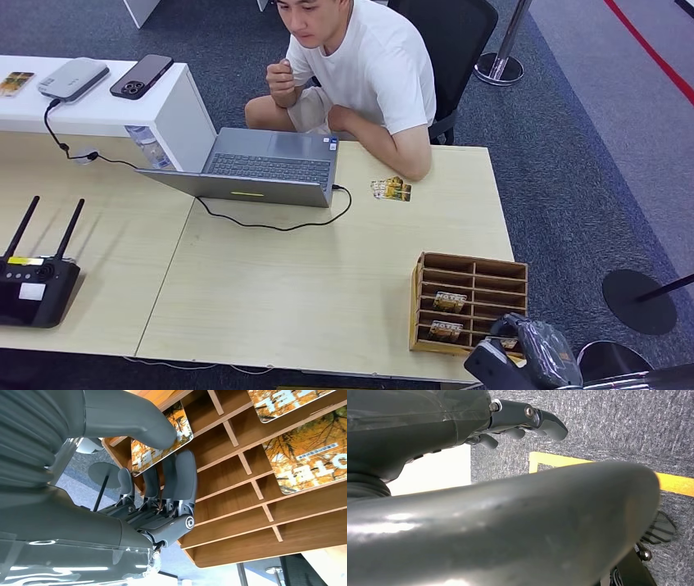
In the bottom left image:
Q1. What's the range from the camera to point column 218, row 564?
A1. About 6.2 in.

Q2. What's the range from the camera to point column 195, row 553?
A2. About 6.9 in.

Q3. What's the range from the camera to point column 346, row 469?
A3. About 3.3 in.

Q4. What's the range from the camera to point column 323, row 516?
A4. About 5.0 in.

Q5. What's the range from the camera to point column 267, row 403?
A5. About 3.4 in.

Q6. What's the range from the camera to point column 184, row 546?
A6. About 6.5 in.

